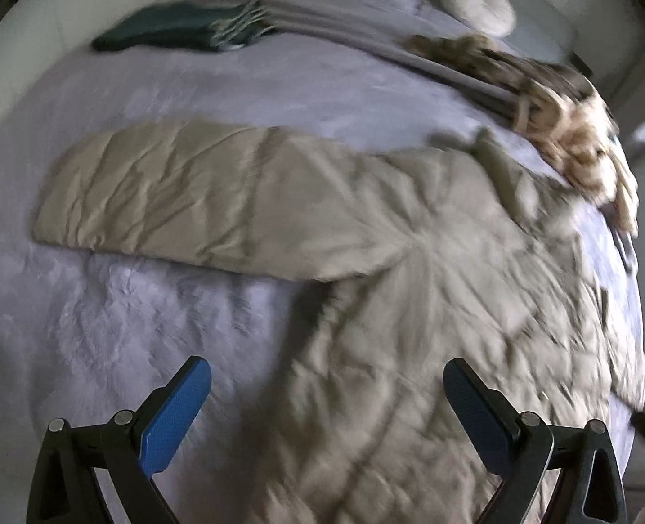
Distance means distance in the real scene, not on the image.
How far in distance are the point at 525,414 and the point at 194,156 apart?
0.950 feet

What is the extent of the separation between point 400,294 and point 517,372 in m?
0.16

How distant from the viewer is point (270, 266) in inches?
8.11

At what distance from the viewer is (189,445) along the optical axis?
165mm

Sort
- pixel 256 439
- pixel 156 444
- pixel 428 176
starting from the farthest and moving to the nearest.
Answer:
1. pixel 428 176
2. pixel 256 439
3. pixel 156 444

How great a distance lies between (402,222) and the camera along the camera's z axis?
0.25 meters

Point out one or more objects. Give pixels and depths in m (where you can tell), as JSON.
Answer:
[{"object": "folded dark green garment", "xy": [170, 33]}, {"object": "lilac bed cover", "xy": [120, 323], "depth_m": 0.183}, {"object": "beige quilted puffer coat", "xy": [435, 286], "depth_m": 0.239}, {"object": "round white cushion", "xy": [476, 3]}]

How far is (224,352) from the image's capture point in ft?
0.66

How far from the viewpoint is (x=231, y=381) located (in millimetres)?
193

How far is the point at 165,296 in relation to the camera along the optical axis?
8.08 inches

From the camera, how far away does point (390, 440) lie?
176 millimetres

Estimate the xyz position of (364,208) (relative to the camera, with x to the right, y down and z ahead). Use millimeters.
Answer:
(38, -49, 247)

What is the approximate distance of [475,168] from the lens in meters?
0.30

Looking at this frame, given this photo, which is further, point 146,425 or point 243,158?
point 243,158

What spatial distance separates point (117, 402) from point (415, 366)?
0.25 meters

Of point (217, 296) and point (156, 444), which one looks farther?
point (217, 296)

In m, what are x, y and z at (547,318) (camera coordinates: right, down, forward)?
(0.291, 0.068, 0.265)

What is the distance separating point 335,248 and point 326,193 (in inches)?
2.12
